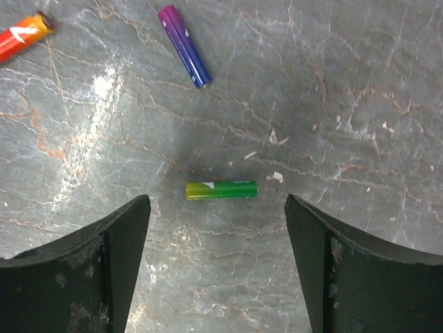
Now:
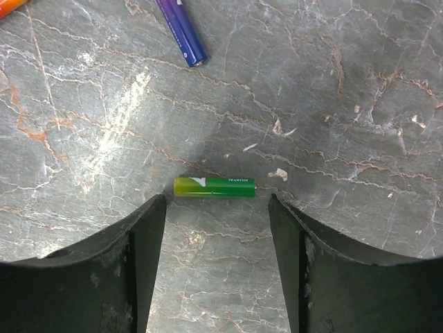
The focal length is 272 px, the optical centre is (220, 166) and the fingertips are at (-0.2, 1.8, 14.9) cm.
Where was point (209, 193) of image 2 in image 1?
[217, 195]
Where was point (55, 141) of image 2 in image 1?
[73, 158]
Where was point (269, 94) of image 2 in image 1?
[265, 109]
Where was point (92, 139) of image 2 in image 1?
[109, 155]
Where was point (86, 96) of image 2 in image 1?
[103, 116]
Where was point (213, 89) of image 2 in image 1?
[217, 106]
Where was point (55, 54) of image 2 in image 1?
[73, 80]
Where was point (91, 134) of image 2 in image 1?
[107, 151]
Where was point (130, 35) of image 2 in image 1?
[142, 61]
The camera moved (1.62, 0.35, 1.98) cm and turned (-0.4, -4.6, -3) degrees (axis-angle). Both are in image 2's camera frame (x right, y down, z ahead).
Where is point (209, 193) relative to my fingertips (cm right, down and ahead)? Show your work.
In image 1: (217, 195)
Lens distortion: small
Without the rotation = (217, 195) rotated by (0.4, 4.6, 3) degrees = (237, 194)
Shift in x = 237 − 209 = 28 px
Pixels from centre = 237 − 220 = 17 px
Depth = (focal length × move right − pixels from centre × move ahead) / shift = (272 × 1.62 − 17 × 1.98) / 28 = (440.64 − 33.66) / 28 = 406.98 / 28 = 14.5 cm
Right of the camera = (x − centre x) × depth / focal length = (209 − 220) × 14.5 / 272 = -0.6 cm
Down from the camera = (y − centre y) × depth / focal length = (193 − 166) × 14.5 / 272 = 1.4 cm
Offset = (right, down, depth) − fingertips = (-0.6, 1.4, 14.5) − (-0.2, 1.8, 14.9) = (-0.4, -0.4, -0.4) cm
Between the fingers? yes
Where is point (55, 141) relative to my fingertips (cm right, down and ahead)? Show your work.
In image 1: (73, 158)
Lens distortion: small
Without the rotation = (73, 158) rotated by (0.4, 4.6, 3) degrees = (101, 150)
Shift in x = 101 − 55 = 46 px
Pixels from centre = 101 − 220 = -119 px
Depth = (focal length × move right − pixels from centre × move ahead) / shift = (272 × 1.62 − (-119) × 1.98) / 46 = (440.64 − (-235.62)) / 46 = 676.26 / 46 = 14.7 cm
Right of the camera ≈ -9.1 cm
Down from the camera ≈ -1.4 cm
Offset = (right, down, depth) − fingertips = (-9.1, -1.4, 14.7) − (-0.2, 1.8, 14.9) = (-8.9, -3.2, -0.2) cm
Between the fingers? no
